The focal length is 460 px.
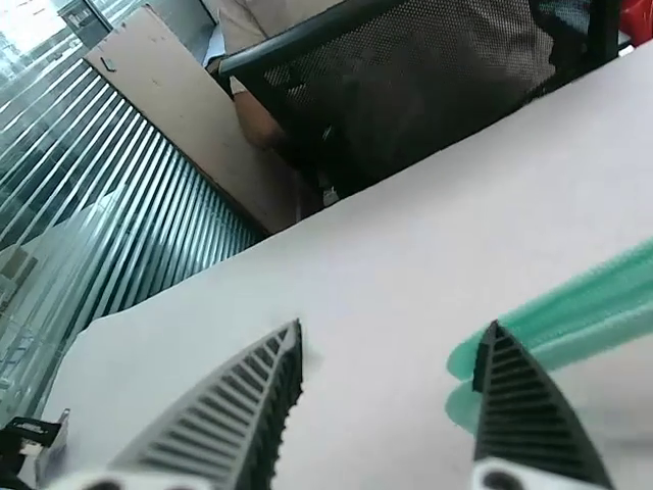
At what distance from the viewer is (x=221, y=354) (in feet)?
1.30

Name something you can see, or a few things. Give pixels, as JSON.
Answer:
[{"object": "slatted glass wall", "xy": [111, 246]}, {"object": "tan board", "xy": [184, 111]}, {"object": "black mesh chair", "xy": [429, 91]}]

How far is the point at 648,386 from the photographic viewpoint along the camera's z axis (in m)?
0.25

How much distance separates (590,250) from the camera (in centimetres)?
30.8

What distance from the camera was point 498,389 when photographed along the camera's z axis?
0.347ft

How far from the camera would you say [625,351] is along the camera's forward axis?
0.877 ft

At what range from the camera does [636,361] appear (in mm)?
262

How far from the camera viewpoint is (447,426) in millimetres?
283

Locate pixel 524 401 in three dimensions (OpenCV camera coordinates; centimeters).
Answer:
(4.5, 3.5, 10.1)

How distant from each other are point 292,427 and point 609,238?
25.0 cm

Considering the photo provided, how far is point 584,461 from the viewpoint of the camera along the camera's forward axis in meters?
0.09

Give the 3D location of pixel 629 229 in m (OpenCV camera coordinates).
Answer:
(0.206, -0.007, 0.306)
